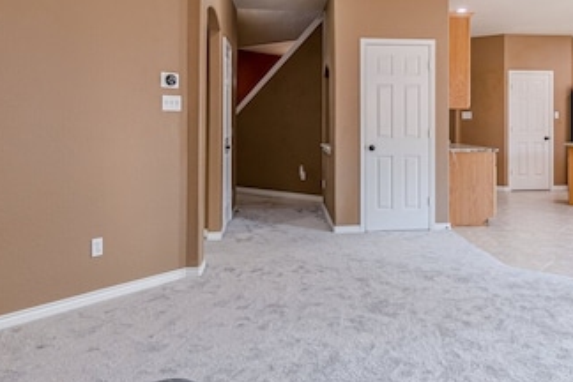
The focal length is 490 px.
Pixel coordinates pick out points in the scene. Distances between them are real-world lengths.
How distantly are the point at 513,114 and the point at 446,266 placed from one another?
5232 mm

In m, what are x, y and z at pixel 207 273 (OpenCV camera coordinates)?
(-0.61, 0.63, 4.20)

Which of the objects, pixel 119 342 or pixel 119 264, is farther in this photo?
pixel 119 264

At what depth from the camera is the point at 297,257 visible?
456 cm

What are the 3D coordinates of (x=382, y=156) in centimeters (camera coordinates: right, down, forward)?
(108, -40, 532)

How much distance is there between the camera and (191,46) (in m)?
3.91

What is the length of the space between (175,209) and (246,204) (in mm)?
3580

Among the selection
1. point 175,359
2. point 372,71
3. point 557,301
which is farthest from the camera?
point 372,71

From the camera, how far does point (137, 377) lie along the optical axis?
2.58 m

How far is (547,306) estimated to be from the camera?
3159 millimetres

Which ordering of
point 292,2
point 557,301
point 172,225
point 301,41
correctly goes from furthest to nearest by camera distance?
point 301,41, point 292,2, point 172,225, point 557,301

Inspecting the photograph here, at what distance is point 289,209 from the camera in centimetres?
705

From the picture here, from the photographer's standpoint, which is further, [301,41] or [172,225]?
[301,41]

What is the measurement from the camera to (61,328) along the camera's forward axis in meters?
3.23

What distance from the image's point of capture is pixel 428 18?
16.8 feet

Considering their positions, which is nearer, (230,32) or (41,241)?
(41,241)

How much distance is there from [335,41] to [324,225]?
7.05 feet

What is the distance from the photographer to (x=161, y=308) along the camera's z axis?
3.47m

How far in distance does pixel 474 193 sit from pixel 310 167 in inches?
110

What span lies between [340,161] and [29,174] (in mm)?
3006

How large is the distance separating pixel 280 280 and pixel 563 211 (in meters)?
4.48

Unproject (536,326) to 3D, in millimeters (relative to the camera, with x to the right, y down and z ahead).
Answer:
(1488, 788, 2882)

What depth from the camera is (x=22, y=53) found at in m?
3.14
